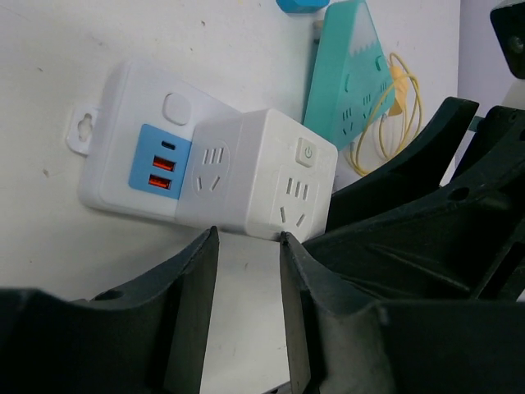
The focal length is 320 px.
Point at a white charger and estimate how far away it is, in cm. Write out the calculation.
Position in the image: (175, 156)
Opposite edges: (93, 130), (334, 175)
Size in the image = sqrt((334 - 93)^2 + (175 - 130)^2) = 245 px
Physical size: about 13.1 cm
Depth = focal length * physical size / size in the image = 320 * 13.1 / 245 = 17.1 cm
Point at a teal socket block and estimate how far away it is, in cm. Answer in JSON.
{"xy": [350, 80], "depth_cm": 28.2}
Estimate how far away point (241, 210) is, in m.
0.138
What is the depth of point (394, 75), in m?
0.382
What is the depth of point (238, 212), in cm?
14.0
